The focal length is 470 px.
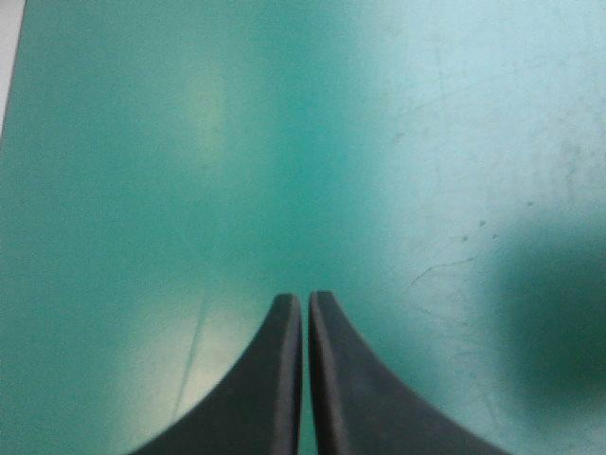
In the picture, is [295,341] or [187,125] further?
[187,125]

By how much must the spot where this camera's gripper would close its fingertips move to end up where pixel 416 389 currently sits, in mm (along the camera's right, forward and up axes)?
(66, 154, -76)

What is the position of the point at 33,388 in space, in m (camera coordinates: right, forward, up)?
(-0.181, 0.323, -0.126)

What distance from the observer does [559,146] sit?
11.43 inches

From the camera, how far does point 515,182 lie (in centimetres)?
29.0

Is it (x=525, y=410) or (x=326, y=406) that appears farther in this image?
(x=525, y=410)

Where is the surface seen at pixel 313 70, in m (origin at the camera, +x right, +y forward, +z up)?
(0.011, 0.342, 0.097)

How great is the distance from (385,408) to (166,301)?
272 millimetres

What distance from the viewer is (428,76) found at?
0.32 meters

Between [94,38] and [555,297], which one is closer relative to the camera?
[555,297]

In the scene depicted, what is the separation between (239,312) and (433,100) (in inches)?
7.53

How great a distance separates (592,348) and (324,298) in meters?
0.22

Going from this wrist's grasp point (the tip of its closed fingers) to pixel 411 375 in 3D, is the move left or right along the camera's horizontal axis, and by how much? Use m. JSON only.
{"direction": "right", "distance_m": 0.064}

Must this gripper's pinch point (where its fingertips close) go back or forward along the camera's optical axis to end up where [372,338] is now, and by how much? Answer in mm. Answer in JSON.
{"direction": "forward", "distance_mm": 166}

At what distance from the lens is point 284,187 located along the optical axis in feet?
1.06

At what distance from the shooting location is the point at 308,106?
1.099 feet

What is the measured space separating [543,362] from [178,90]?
30.6cm

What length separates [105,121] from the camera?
1.216ft

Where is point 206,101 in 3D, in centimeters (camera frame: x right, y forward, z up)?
(-7.0, 35.5, 7.7)

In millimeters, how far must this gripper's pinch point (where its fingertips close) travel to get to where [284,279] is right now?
186

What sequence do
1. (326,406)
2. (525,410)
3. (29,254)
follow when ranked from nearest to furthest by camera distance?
(326,406) < (525,410) < (29,254)

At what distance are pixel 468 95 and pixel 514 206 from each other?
3.13 inches

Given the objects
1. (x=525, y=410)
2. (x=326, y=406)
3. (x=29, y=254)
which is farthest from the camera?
(x=29, y=254)

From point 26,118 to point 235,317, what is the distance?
0.25 metres

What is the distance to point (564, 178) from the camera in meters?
0.28

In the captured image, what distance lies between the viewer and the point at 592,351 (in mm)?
260

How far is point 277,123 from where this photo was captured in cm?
33.7
